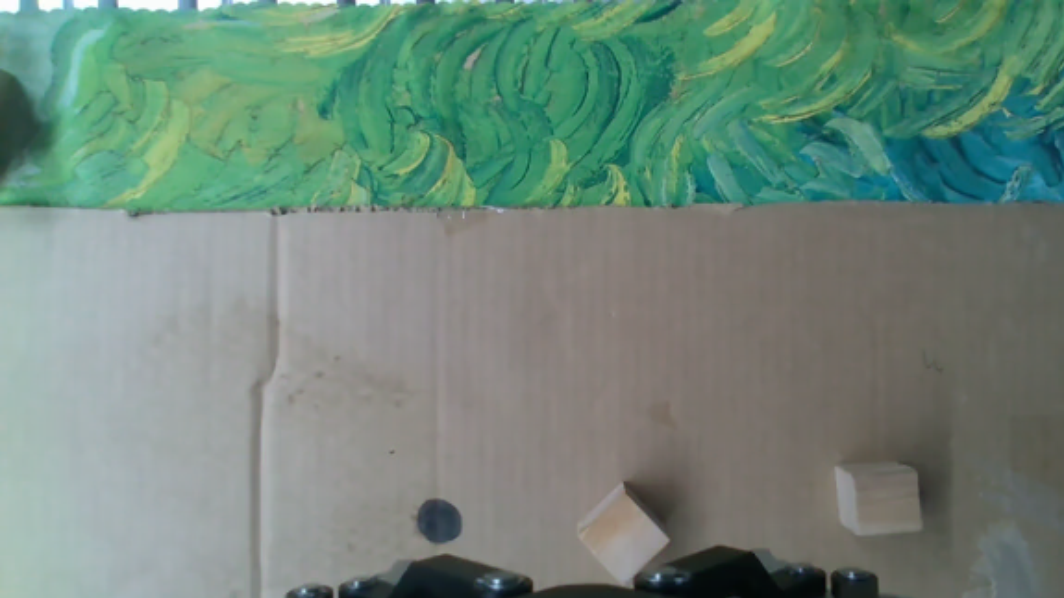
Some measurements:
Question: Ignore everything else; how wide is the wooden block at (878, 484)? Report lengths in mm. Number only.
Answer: 36

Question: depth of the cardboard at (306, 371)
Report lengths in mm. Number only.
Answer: 413

